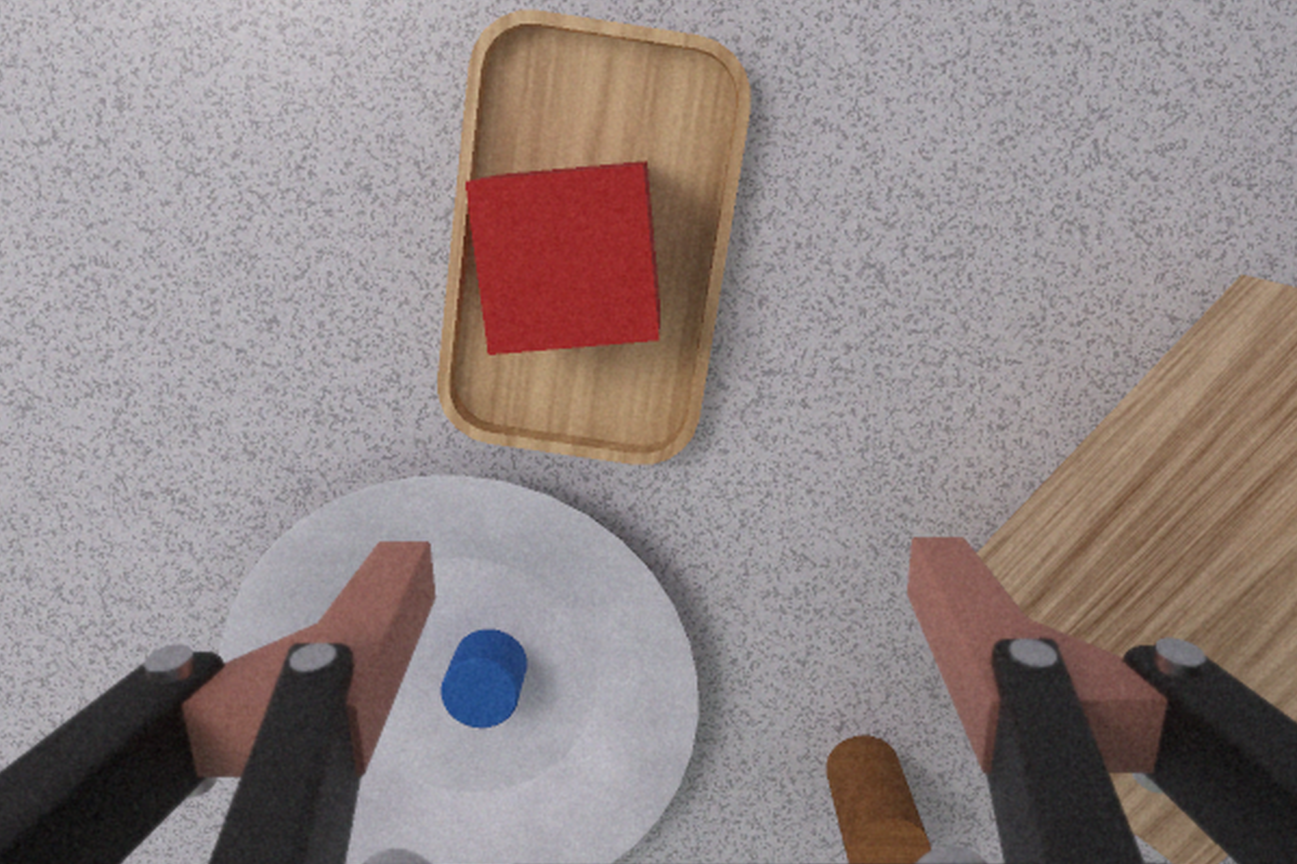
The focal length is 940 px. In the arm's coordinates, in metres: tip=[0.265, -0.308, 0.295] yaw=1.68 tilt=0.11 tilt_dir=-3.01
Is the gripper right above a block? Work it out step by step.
Block: pixel (566, 258)
Spot straight below the gripper: (669, 305)
Gap right in the image ~ -0.030 m
Gap up in the image ~ 0.022 m
Image right, in the arm's axes = (cos(yaw), sin(yaw)) = (cos(1.68), sin(1.68)) = (-0.109, 0.994)
Image up, in the arm's axes = (-sin(yaw), cos(yaw)) = (-0.994, -0.109)
Move = gap right * image right + gap up * image up = -0.030 * (-0.109, 0.994) + 0.022 * (-0.994, -0.109) = (-0.019, -0.032) m
Goal = tip + move = (0.265, -0.308) + (-0.019, -0.032) = (0.246, -0.340) m
Distance to move = sqrt((-0.019)**2 + (-0.032)**2) = 0.037 m
Lined up (within 0.02 m)? 0.037 >= 0.02, so no
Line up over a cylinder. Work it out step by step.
Cylinder: pixel (483, 678)
Spot straight below the gripper: (669, 305)
Gap right in the image ~ -0.068 m
Gap up in the image ~ -0.129 m
Image right, in the arm's axes = (cos(yaw), sin(yaw)) = (cos(1.68), sin(1.68)) = (-0.109, 0.994)
Image up, in the arm's axes = (-sin(yaw), cos(yaw)) = (-0.994, -0.109)
Move = gap right * image right + gap up * image up = -0.068 * (-0.109, 0.994) + (-0.129) * (-0.994, -0.109) = (0.136, -0.054) m
Goal = tip + move = (0.265, -0.308) + (0.136, -0.054) = (0.401, -0.362) m
Distance to move = sqrt(0.136**2 + (-0.054)**2) = 0.146 m
Lined up before the move (within 0.02 m)? 0.146 >= 0.02, so no
